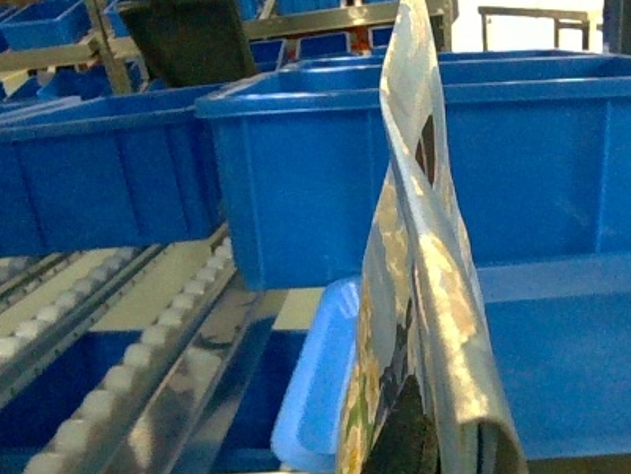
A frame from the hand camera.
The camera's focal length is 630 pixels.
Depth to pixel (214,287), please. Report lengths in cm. Estimated at 70.9cm.
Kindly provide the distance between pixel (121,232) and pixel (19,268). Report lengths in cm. It comes to 14.6cm.
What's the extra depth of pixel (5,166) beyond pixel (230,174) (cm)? 30.1cm more distance.
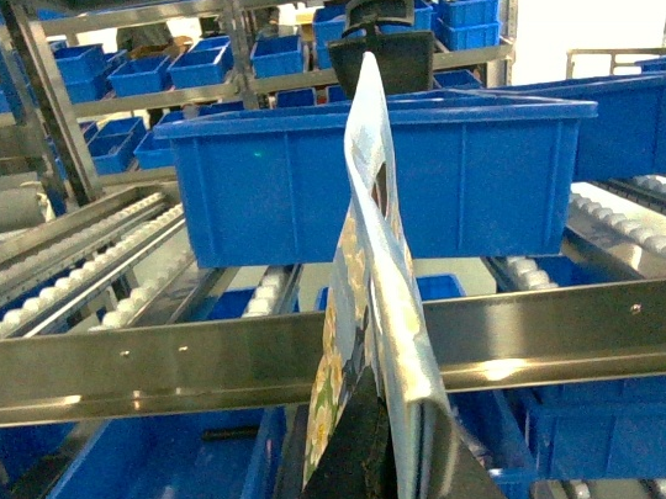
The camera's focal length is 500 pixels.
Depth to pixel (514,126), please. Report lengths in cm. Estimated at 51.9cm.
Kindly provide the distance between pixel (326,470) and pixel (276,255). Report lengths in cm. It comes to 53.4cm.
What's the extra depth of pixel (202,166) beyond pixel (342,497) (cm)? 50.9cm more distance.
